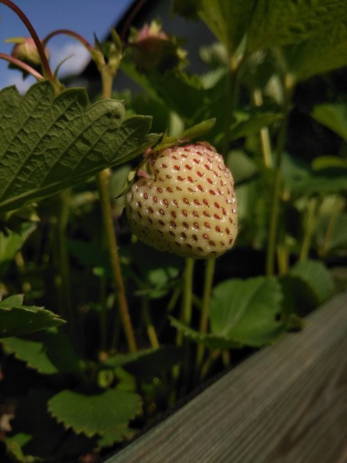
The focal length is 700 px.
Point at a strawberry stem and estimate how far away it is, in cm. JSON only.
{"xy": [111, 228], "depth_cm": 23.7}
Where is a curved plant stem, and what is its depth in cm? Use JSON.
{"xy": [277, 187], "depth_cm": 33.2}
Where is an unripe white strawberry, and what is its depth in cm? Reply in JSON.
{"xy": [184, 203], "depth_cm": 20.4}
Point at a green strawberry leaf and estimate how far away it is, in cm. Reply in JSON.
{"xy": [241, 314], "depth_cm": 31.0}
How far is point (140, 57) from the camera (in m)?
0.249
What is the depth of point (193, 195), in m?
0.204
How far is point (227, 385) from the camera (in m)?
0.246
